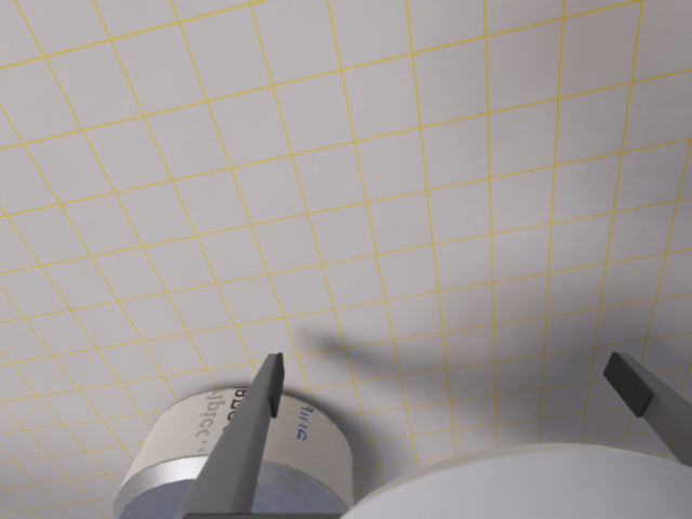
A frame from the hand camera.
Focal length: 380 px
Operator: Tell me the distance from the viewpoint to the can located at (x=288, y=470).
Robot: 118 millimetres
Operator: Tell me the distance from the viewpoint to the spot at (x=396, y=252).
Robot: 117 millimetres
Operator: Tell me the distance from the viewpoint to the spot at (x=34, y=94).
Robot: 96 millimetres
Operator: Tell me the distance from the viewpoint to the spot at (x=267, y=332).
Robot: 132 millimetres
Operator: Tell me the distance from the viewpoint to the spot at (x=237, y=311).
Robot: 128 millimetres
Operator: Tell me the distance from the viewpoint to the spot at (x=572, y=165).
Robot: 104 millimetres
